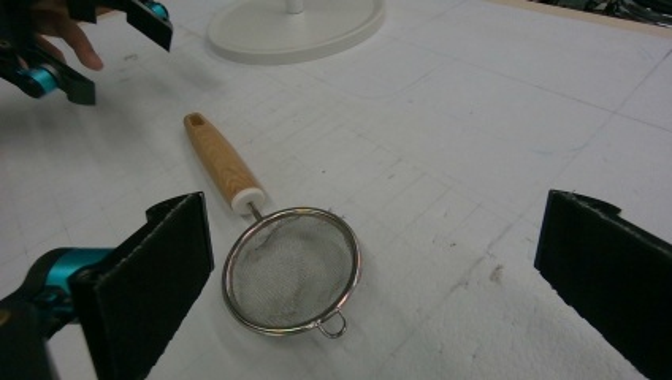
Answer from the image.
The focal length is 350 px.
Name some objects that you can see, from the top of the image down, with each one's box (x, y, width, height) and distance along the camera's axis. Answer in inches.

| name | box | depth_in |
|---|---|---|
| white round stand base | [208, 0, 176, 65] | 14.8 |
| metal mesh strainer | [185, 114, 176, 223] | 7.1 |

